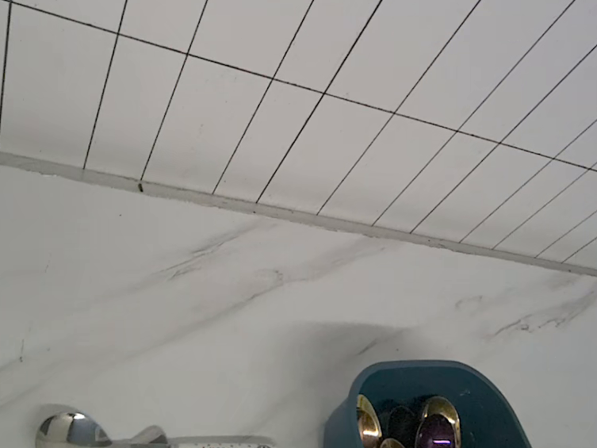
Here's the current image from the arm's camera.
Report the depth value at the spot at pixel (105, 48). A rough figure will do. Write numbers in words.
Thirty-nine centimetres.
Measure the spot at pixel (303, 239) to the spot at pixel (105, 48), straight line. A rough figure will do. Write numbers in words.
Twenty-seven centimetres.
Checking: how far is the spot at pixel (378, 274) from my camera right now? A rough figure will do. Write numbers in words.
Fifty-nine centimetres.
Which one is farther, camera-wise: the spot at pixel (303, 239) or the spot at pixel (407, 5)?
The spot at pixel (303, 239).
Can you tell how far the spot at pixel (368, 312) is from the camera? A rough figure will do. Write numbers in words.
Fifty-five centimetres.
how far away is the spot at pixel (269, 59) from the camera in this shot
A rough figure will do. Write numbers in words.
Forty-four centimetres.
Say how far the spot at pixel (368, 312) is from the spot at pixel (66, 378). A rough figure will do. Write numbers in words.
Thirty centimetres.
